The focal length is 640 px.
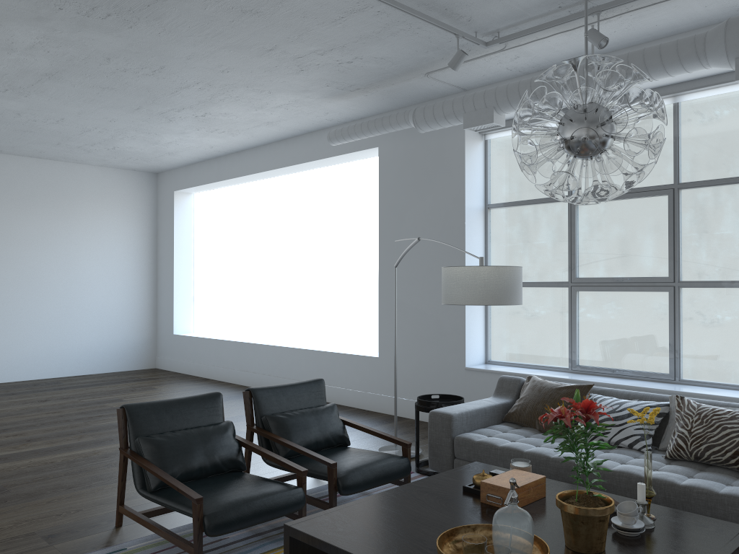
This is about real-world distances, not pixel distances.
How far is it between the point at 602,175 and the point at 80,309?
9025 mm

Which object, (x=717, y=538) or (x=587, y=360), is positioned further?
(x=587, y=360)

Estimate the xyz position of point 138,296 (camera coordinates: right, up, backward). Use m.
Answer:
(-3.74, -0.32, -10.39)

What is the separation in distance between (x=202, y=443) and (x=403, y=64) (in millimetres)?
3469

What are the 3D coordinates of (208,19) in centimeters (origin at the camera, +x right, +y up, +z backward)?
(-113, 180, -447)

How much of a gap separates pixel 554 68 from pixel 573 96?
0.62 feet

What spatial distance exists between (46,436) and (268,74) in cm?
382

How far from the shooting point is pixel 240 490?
128 inches

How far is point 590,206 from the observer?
17.7 m

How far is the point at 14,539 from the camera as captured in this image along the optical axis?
11.3ft

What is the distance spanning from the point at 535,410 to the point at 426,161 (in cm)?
303

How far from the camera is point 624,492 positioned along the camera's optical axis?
332 cm

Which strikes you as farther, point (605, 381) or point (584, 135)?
point (605, 381)

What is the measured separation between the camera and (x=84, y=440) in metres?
5.65

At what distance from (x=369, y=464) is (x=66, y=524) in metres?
1.76

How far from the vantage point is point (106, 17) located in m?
4.44

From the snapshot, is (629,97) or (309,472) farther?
(309,472)

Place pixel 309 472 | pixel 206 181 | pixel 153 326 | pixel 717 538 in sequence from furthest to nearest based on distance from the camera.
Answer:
pixel 153 326, pixel 206 181, pixel 309 472, pixel 717 538

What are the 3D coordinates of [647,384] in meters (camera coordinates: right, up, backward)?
(2.18, -0.84, -5.01)

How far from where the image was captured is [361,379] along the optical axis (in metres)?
7.10

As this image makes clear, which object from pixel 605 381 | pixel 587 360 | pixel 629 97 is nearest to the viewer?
pixel 629 97

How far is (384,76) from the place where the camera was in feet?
18.7

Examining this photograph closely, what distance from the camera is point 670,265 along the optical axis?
16.6 ft
